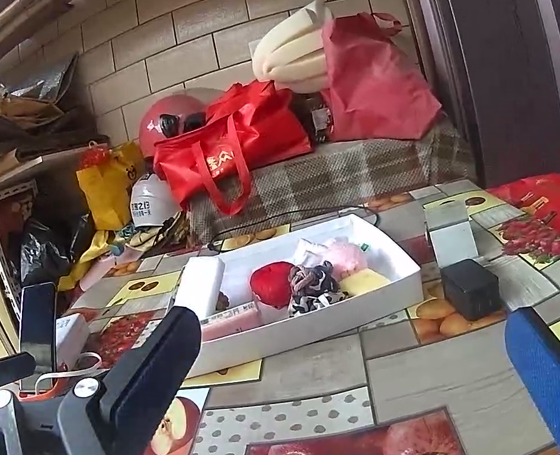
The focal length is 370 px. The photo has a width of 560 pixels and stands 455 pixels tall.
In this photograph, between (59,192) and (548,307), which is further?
(59,192)

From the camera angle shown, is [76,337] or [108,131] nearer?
[76,337]

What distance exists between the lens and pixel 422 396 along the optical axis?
0.249 m

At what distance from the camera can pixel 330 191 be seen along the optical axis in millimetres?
863

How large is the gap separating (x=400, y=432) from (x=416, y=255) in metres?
0.302

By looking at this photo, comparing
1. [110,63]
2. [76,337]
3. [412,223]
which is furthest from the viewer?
[110,63]

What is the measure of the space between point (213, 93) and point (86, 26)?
0.697 meters

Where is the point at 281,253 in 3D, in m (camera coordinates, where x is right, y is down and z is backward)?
(0.002, 0.042, -0.590)

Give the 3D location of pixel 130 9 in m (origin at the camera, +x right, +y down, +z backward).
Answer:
(-0.601, -0.778, -1.105)

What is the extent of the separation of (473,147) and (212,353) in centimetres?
76.0

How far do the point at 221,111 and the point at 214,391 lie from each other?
0.725m

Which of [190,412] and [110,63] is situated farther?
[110,63]

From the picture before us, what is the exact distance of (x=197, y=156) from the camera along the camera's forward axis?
2.907ft

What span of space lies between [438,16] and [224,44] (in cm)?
69.5

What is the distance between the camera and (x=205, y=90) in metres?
1.050

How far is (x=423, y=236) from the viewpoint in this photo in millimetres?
524

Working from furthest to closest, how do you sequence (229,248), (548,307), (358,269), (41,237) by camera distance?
(41,237) → (229,248) → (358,269) → (548,307)

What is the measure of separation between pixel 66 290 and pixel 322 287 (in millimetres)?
1129

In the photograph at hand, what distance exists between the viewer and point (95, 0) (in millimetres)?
1107

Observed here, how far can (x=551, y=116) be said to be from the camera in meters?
0.641

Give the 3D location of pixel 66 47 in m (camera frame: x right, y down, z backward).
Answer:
(-0.915, -0.689, -1.174)

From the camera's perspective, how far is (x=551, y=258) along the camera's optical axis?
327 mm

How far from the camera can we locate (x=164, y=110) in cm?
99.8
